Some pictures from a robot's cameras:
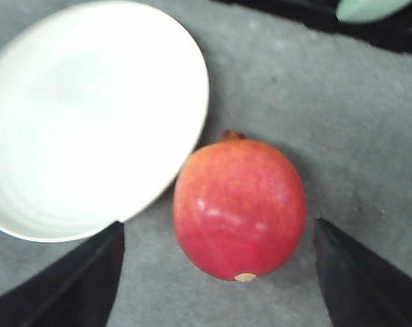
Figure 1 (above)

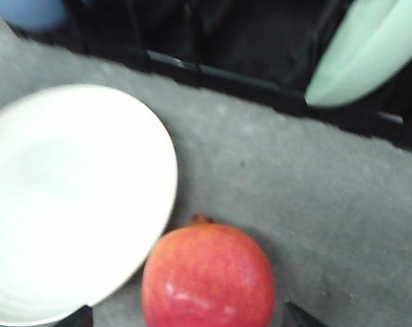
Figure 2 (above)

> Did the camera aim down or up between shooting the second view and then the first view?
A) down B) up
A
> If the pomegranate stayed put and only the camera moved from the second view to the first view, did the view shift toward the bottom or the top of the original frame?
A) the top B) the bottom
B
